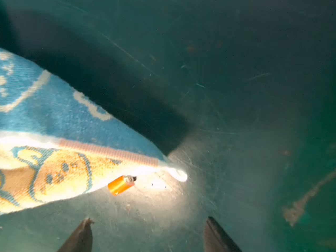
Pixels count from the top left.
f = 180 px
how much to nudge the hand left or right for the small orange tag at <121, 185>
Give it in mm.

17 millimetres left.

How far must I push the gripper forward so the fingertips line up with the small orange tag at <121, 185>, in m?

0.049 metres.

